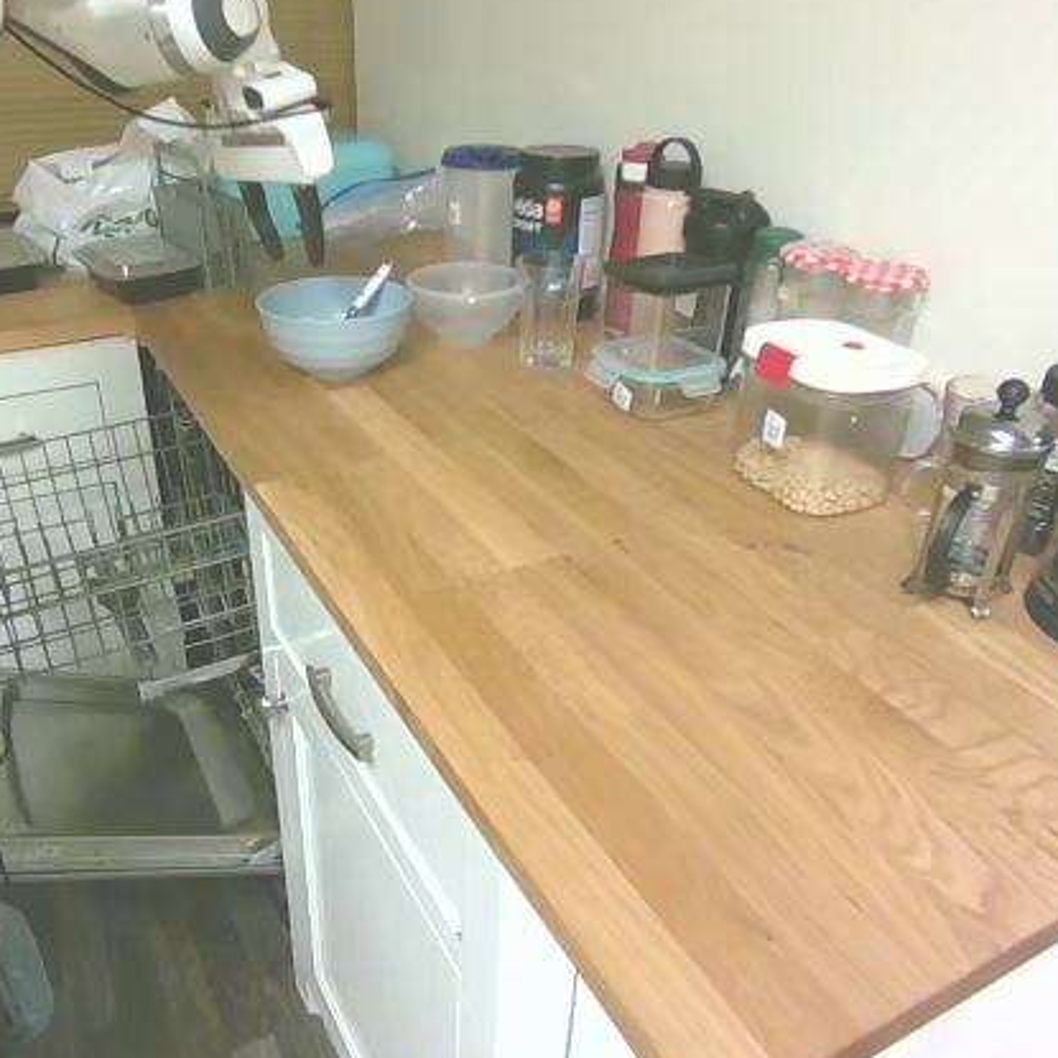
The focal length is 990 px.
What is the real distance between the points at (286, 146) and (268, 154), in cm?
4.0
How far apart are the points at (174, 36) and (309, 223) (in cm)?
24.0
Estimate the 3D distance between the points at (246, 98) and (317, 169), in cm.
10.3
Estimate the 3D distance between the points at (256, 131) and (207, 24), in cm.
16.4
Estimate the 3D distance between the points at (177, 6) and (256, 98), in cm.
12.5
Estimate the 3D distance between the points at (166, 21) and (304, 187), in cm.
21.6
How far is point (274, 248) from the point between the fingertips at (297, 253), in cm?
4.0
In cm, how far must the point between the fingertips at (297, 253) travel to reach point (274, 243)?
4.1
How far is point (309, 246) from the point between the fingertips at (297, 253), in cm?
5.3
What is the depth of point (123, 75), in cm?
98.7
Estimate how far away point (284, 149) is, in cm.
106.3
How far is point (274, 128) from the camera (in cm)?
106.3
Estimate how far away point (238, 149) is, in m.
1.130
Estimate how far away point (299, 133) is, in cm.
103.3
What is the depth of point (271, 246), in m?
1.199
